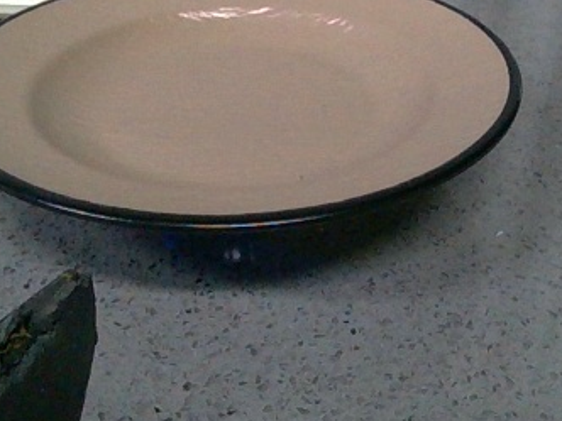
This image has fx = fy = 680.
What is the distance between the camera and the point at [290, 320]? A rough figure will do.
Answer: Its depth is about 9 inches.
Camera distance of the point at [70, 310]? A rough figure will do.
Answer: The camera is 4 inches from the point at [70, 310].
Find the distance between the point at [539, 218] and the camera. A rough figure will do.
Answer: I'd say 10 inches.
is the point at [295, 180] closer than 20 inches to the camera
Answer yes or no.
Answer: yes
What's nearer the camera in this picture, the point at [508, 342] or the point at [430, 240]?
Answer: Looks like the point at [508, 342].
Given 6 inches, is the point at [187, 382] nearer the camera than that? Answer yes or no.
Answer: no
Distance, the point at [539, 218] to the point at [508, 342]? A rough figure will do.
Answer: About 3 inches, straight-line.
